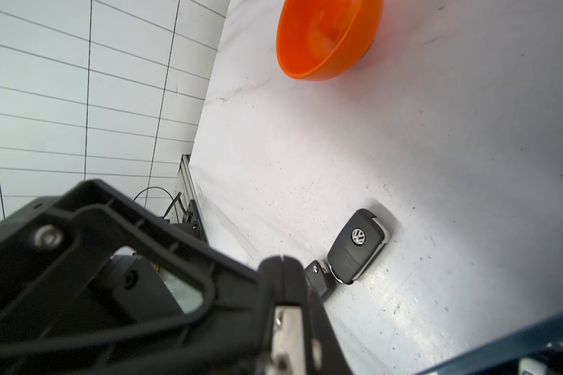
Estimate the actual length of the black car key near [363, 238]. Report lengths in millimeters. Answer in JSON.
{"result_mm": 66}
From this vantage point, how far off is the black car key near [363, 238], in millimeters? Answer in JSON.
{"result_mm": 192}
